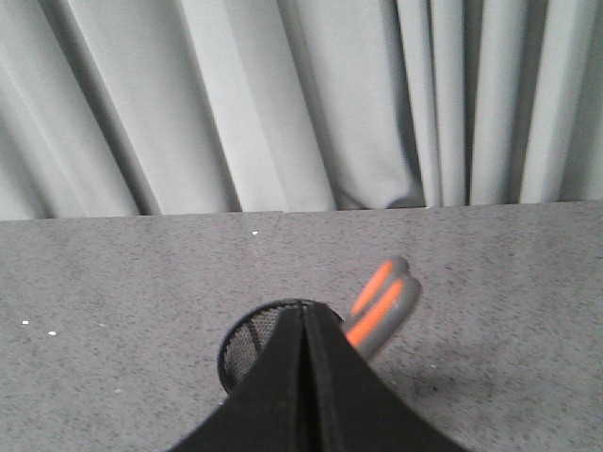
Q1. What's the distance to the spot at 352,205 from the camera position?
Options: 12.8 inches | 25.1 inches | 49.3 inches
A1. 25.1 inches

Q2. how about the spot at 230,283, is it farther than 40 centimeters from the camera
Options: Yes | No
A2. Yes

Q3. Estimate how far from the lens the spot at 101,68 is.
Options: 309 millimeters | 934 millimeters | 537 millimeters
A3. 537 millimeters

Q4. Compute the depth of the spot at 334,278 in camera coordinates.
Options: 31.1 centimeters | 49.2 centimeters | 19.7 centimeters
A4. 49.2 centimeters

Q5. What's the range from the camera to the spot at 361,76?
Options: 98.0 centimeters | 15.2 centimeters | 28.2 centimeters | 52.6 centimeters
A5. 52.6 centimeters

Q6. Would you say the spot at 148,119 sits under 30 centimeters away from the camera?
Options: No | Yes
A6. No

